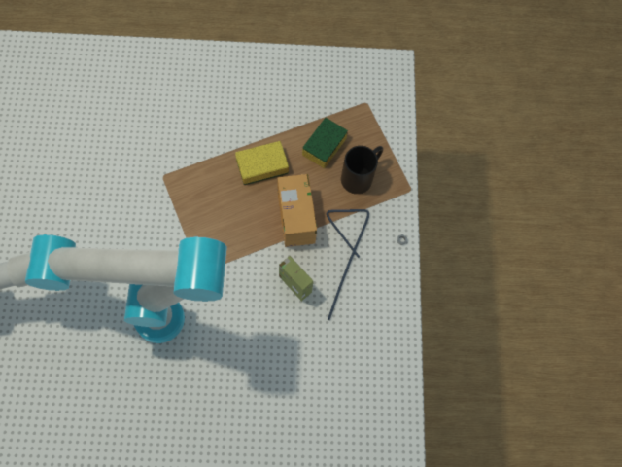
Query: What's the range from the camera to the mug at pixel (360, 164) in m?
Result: approx. 1.6 m
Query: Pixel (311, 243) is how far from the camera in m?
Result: approx. 1.5 m
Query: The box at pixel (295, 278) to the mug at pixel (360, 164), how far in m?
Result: approx. 0.3 m
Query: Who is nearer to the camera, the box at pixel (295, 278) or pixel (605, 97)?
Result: the box at pixel (295, 278)
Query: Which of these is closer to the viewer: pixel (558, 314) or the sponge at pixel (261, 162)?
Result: the sponge at pixel (261, 162)
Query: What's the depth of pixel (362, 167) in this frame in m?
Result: approx. 1.6 m
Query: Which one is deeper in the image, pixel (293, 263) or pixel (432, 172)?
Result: pixel (432, 172)
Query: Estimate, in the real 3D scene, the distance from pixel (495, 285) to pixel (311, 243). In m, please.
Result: approx. 1.1 m
